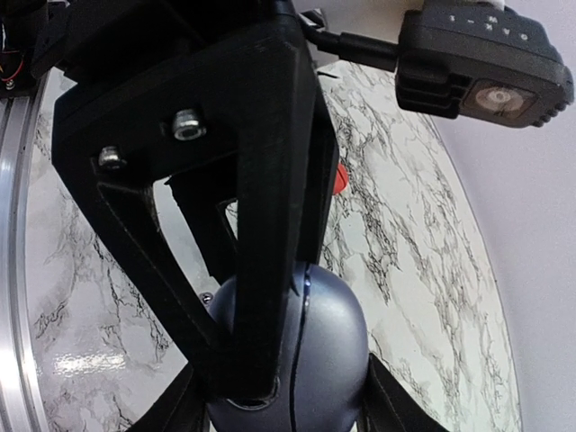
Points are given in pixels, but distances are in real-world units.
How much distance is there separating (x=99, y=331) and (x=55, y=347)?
44 millimetres

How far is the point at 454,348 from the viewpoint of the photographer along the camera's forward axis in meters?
0.39

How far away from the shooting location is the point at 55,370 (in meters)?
0.19

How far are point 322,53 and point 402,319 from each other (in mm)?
362

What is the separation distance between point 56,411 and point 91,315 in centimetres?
9.4

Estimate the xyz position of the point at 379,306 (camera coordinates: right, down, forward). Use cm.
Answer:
(12.0, 11.2, 35.4)

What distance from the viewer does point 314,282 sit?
0.255ft

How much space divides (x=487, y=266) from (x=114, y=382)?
24.30 inches

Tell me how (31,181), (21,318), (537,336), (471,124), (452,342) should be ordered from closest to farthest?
(21,318)
(31,181)
(452,342)
(537,336)
(471,124)

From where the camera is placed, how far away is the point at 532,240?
45.9cm

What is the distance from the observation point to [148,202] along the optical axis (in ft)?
0.26

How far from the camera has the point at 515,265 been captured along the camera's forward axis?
1.614 feet

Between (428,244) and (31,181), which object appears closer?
(31,181)

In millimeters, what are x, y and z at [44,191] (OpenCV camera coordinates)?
(-225, -22, 237)

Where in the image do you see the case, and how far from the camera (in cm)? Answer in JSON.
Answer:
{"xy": [337, 360], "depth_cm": 7.2}

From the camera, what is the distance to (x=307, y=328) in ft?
0.24

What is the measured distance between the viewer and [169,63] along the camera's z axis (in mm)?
55

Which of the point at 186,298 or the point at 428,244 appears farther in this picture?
the point at 428,244
